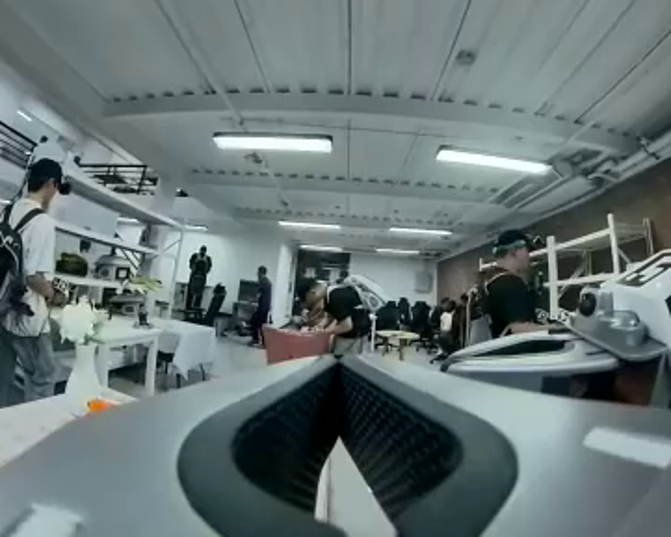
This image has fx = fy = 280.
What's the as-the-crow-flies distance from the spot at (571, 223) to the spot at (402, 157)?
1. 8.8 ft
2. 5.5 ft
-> 1
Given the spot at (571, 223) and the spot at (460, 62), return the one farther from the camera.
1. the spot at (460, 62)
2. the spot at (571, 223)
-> 2
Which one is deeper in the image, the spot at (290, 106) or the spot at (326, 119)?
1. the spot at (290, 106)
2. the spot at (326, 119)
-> 2
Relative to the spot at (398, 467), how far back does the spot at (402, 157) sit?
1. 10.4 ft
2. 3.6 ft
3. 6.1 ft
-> 1
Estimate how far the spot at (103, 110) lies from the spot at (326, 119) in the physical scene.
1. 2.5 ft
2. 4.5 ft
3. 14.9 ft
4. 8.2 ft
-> 4
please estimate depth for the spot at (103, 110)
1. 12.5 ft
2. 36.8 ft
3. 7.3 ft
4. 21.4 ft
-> 3
